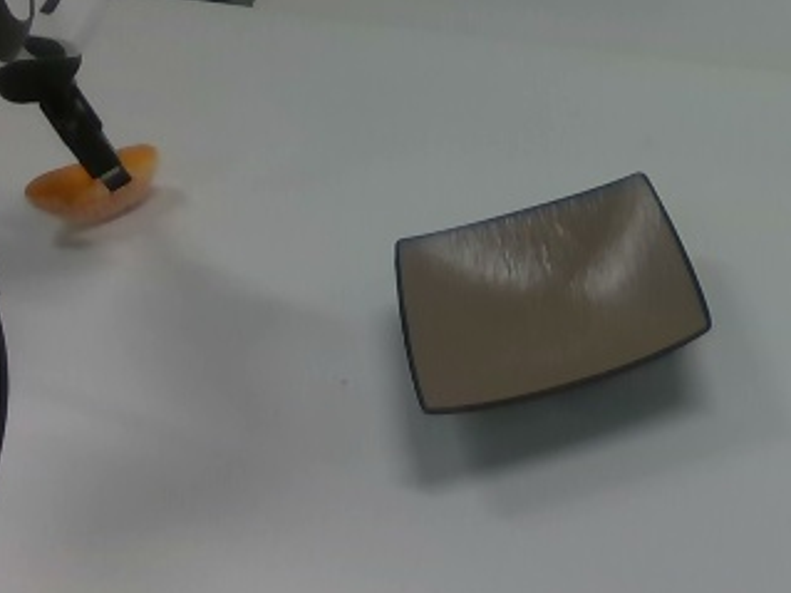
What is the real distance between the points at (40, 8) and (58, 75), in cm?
7.8
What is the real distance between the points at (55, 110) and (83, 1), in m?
0.117
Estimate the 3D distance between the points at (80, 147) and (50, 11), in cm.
12.9
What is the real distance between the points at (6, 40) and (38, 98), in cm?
16.9
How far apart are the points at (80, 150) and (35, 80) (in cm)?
6.8
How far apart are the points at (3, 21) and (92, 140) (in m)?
0.200
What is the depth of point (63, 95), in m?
1.252
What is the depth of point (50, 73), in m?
1.233
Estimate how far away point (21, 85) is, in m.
1.228
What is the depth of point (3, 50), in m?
1.082
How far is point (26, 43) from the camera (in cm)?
117.8
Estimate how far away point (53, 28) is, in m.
1.171
